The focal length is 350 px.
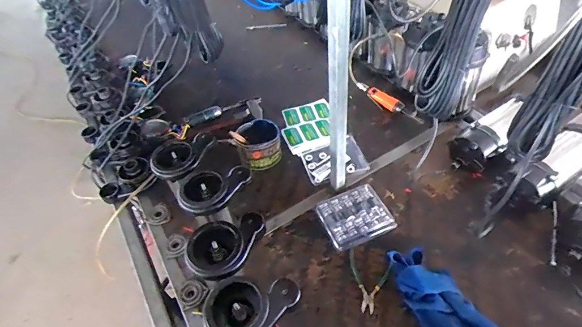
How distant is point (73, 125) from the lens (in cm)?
240.4

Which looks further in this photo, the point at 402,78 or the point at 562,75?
the point at 402,78

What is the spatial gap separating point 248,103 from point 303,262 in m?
0.61

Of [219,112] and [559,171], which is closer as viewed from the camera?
[559,171]

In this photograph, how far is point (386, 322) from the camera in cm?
76.4

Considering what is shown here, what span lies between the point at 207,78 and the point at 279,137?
20.73 inches

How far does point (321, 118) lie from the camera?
117.0cm

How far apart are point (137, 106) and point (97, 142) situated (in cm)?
20.0

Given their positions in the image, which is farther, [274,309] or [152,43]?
[152,43]

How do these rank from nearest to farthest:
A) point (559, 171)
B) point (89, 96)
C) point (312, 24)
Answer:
point (559, 171)
point (89, 96)
point (312, 24)

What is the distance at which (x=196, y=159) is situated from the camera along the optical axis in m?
0.86

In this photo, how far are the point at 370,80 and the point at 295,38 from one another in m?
0.38

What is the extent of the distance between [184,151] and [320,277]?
1.543 feet

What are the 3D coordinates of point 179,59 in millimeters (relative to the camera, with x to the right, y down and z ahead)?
(-323, -303, 1019)

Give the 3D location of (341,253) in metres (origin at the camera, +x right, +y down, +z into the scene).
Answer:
(0.122, 0.219, 0.856)

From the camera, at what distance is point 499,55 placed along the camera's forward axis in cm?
147.1

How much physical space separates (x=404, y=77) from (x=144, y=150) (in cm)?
88.9

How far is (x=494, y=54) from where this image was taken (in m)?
1.46

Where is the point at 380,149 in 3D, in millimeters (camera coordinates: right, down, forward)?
(287, -46, 1123)

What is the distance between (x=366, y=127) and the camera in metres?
1.14

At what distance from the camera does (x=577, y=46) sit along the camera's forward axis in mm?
464

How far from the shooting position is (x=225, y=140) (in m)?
1.11

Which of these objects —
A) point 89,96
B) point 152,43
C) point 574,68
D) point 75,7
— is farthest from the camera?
point 75,7
